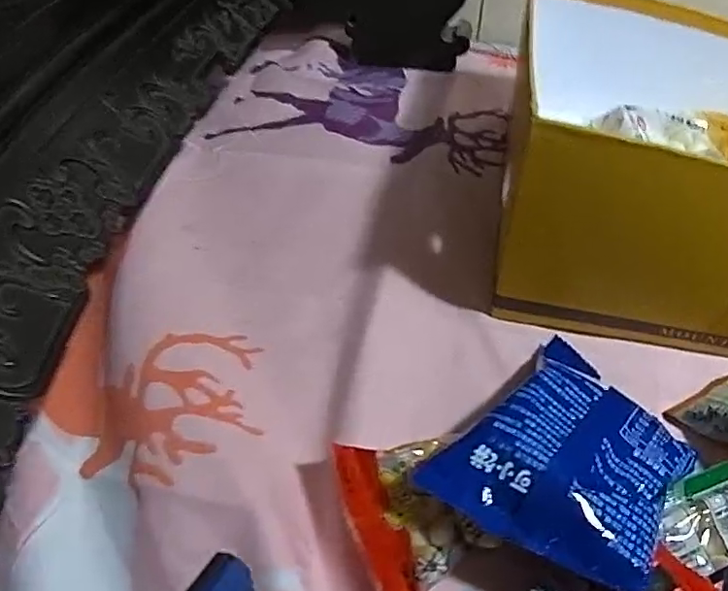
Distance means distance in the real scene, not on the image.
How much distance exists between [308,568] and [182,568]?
0.169ft

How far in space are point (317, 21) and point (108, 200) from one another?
29.6 centimetres

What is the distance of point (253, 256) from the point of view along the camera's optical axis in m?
0.342

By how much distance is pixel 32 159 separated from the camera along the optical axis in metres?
0.251

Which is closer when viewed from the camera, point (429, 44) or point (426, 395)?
point (426, 395)

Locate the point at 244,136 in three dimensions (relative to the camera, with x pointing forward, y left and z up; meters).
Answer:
(0.431, 0.092, 0.119)

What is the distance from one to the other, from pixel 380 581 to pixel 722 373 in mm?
213

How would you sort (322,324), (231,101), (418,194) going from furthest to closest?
(231,101), (418,194), (322,324)

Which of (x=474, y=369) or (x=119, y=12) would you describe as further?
(x=119, y=12)

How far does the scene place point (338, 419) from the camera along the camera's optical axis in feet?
0.872

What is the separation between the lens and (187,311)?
0.994 ft

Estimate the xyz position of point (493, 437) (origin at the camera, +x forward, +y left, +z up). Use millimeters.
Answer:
(213, -48, -52)

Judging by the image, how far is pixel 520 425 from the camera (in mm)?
214

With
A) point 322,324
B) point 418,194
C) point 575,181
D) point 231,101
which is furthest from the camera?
point 231,101

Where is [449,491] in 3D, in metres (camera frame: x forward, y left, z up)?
(0.200, -0.029, -0.069)

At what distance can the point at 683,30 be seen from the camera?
1.178 ft

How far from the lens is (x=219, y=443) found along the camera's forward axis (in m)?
0.240

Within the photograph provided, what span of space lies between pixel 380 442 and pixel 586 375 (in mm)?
96

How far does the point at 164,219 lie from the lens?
0.349 meters

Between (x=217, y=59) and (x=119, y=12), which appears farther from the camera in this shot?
(x=217, y=59)

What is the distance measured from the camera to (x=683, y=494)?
22.1 centimetres

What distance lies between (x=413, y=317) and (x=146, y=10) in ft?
0.866

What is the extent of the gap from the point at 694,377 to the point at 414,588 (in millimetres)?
186
